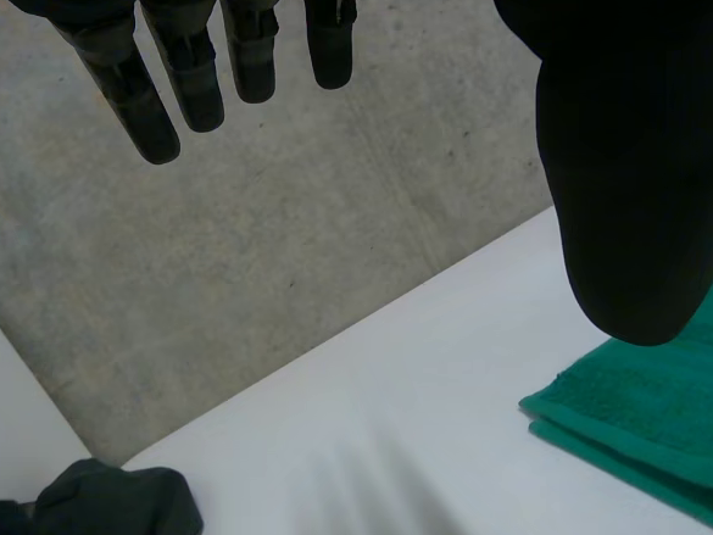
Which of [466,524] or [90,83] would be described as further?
[90,83]

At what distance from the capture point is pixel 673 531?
212mm

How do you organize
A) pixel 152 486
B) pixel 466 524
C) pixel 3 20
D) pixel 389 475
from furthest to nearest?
pixel 3 20, pixel 152 486, pixel 389 475, pixel 466 524

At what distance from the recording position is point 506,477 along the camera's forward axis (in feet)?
0.939

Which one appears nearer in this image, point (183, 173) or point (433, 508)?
point (433, 508)

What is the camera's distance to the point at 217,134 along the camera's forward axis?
66.0 cm

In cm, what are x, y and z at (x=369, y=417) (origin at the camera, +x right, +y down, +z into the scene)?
(1.2, 13.7, 43.6)

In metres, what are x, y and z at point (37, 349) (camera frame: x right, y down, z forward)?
(-0.438, 0.112, 0.641)

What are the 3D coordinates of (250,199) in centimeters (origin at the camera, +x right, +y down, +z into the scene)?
(-15.1, -9.7, 67.9)

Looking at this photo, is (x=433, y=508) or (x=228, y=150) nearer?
(x=433, y=508)

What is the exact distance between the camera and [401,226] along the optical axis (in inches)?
28.80

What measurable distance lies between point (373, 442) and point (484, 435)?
10.2 cm

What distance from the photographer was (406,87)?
2.332 feet

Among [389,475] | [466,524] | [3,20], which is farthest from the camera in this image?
[3,20]

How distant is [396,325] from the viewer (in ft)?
2.030

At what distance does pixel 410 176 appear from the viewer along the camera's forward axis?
0.726 m

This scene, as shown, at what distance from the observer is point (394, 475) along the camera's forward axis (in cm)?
33.9

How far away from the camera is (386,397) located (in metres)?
0.452

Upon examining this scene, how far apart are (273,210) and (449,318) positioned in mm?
299

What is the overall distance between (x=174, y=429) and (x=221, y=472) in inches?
9.58

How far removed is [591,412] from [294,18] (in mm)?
620

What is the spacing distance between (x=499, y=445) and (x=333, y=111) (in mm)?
525

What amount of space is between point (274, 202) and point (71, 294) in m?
0.306
